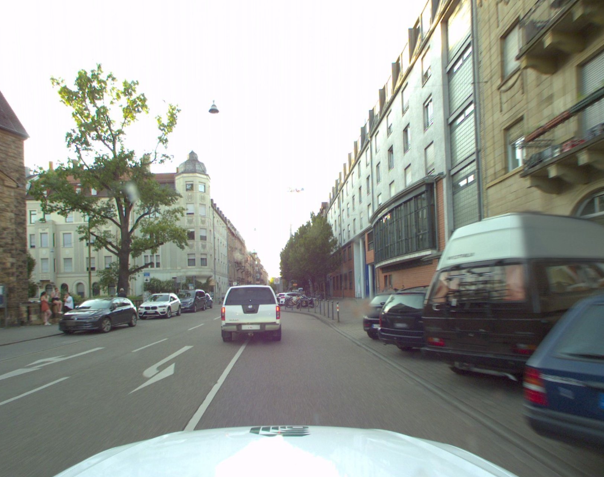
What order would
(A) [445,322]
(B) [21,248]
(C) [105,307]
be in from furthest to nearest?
(B) [21,248], (C) [105,307], (A) [445,322]

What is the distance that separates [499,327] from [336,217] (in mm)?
53803

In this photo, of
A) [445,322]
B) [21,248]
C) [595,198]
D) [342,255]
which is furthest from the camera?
[342,255]

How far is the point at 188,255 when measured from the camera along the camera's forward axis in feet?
166

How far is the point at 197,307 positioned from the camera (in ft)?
94.4

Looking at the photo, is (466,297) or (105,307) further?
(105,307)

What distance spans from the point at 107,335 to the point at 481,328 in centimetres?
1305

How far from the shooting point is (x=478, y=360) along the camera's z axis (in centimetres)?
509

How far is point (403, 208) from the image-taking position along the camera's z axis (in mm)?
24561

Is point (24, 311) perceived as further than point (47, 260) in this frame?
No

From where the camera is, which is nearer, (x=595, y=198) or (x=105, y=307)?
(x=595, y=198)

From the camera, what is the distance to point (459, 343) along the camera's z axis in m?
5.40

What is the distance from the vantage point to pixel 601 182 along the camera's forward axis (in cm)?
1056

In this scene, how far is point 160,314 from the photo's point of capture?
2093cm

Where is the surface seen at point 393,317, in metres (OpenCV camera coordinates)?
(1.99, 1.75, 7.92)

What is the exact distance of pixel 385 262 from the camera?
28426 millimetres

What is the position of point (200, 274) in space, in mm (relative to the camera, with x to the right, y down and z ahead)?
(-14558, 5119, 50168)

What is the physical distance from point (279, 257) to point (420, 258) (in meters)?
48.2

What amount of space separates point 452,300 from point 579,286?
5.70ft

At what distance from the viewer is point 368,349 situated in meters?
9.16

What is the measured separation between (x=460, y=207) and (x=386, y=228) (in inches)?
344

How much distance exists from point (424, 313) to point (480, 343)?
0.98 m

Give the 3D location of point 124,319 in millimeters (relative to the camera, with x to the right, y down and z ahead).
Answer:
(-8030, 3596, 15400)
